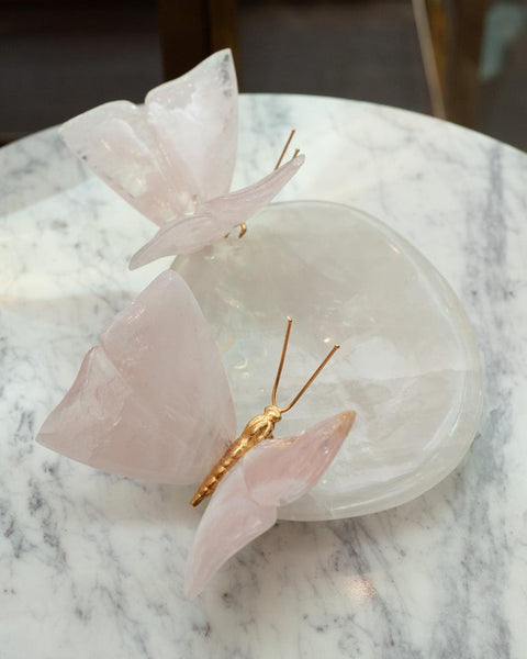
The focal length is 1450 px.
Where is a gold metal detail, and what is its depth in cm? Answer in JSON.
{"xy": [256, 427], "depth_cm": 57.9}
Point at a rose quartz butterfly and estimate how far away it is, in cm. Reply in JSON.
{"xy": [182, 424], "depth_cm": 56.9}
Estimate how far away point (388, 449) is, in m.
0.596
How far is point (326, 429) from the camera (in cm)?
53.3
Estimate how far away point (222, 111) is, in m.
0.670
